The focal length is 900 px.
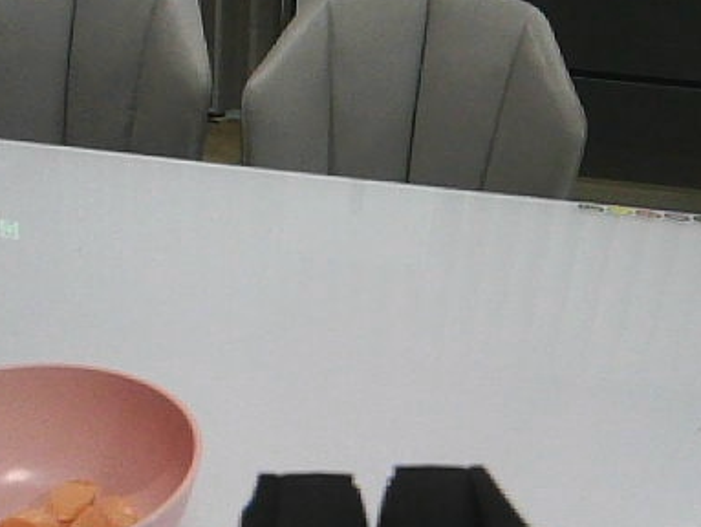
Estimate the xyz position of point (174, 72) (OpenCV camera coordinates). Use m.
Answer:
(-0.239, -0.259, 1.236)

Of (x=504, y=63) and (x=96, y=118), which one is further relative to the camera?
(x=96, y=118)

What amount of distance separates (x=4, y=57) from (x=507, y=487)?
1106 millimetres

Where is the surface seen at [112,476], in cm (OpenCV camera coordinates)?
(-10.6, 9.5, 39.9)

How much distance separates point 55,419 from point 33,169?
1.598ft

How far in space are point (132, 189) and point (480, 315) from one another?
1.153ft

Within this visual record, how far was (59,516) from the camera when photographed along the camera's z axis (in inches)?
14.58

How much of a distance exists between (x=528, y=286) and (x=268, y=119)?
607 mm

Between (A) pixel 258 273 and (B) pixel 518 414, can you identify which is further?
(A) pixel 258 273

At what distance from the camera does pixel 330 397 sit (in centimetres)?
50.9

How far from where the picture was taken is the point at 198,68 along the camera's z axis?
1.230 metres

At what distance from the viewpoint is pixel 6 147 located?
0.889 meters

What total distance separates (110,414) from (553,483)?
8.68 inches

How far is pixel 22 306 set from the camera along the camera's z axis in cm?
58.3

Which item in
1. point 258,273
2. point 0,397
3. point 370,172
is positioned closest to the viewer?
point 0,397

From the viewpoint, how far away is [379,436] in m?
0.478

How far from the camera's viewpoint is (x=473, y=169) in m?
1.252

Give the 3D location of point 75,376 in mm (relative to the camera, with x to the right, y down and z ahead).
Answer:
(-124, 51, 408)

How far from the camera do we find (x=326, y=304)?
0.622 m

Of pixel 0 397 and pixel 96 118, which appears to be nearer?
pixel 0 397

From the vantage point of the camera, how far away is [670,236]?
81.3 centimetres

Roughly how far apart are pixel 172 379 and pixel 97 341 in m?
0.066

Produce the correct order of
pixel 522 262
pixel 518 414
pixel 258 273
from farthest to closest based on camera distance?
pixel 522 262 > pixel 258 273 > pixel 518 414
